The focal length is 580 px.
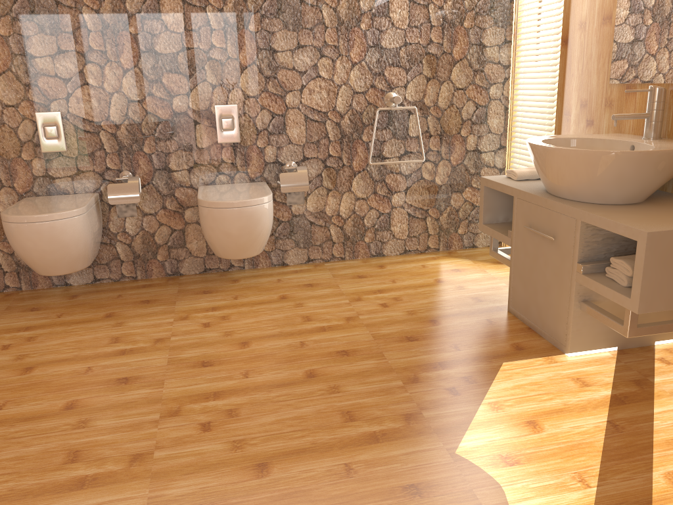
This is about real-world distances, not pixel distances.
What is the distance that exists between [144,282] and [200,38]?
1336 millimetres

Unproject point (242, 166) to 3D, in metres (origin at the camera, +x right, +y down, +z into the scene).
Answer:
(-0.52, -0.47, 3.20)

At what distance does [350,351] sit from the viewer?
7.62ft

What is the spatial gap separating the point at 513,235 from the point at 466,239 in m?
1.05

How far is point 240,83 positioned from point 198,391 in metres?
1.72

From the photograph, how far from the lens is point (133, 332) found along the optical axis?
2574mm

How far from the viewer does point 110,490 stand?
1568 millimetres

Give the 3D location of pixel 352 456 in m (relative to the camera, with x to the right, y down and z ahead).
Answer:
(0.05, 0.59, 1.68)

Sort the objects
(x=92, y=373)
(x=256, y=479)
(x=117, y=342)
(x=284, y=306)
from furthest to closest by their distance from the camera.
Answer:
(x=284, y=306)
(x=117, y=342)
(x=92, y=373)
(x=256, y=479)

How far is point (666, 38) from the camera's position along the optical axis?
7.37 feet

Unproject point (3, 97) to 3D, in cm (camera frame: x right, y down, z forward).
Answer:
(-164, -76, 287)

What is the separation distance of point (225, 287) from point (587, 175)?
1871mm

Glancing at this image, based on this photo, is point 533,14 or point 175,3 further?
point 533,14

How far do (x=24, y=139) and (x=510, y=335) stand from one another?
2.53 m

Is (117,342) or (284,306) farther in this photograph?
(284,306)

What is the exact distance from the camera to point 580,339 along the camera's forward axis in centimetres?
221

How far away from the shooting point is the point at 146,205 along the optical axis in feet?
10.3

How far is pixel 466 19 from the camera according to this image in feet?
10.6

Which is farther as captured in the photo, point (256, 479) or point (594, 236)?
point (594, 236)

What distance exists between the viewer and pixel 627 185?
6.74 feet

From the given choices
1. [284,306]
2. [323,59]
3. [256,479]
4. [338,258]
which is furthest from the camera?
[338,258]

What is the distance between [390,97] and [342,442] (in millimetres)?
2084

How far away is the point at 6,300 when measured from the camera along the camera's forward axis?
9.93 feet
